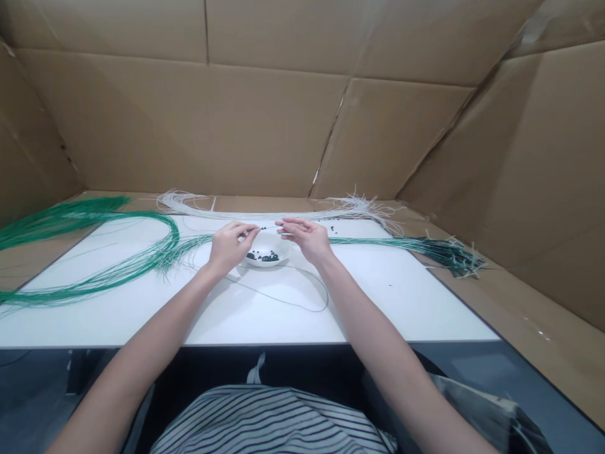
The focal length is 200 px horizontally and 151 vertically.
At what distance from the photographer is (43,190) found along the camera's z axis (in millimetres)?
386

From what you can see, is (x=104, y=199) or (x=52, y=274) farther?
(x=104, y=199)

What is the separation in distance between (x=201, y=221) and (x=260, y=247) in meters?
0.202

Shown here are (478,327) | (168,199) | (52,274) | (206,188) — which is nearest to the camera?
(52,274)

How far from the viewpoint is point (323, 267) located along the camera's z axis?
0.339 metres

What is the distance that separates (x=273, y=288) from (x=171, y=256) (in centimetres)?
22.1

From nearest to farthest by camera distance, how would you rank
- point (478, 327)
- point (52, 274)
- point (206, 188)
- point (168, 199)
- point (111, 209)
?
point (52, 274)
point (478, 327)
point (111, 209)
point (168, 199)
point (206, 188)

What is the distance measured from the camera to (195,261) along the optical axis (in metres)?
0.374

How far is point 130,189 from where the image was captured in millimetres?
545

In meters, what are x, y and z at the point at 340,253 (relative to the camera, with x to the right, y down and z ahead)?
(0.083, 0.083, 0.501)

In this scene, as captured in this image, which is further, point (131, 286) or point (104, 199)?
point (104, 199)

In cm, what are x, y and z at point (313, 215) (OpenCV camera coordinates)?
(3.0, -4.7, 63.9)

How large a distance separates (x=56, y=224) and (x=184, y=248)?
32.4 centimetres

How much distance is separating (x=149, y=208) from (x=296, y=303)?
51.9 cm

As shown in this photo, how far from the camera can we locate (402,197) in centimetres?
87.1

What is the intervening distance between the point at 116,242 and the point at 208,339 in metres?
0.342

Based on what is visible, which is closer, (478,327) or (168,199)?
(478,327)

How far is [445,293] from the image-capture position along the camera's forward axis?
1.485 ft

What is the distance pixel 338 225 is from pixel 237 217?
29.6 centimetres

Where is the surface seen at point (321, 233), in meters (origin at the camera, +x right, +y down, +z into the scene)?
(0.030, 0.014, 0.361)

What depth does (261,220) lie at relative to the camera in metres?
0.551

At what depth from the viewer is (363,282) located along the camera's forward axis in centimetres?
43.6

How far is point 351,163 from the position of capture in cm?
70.8
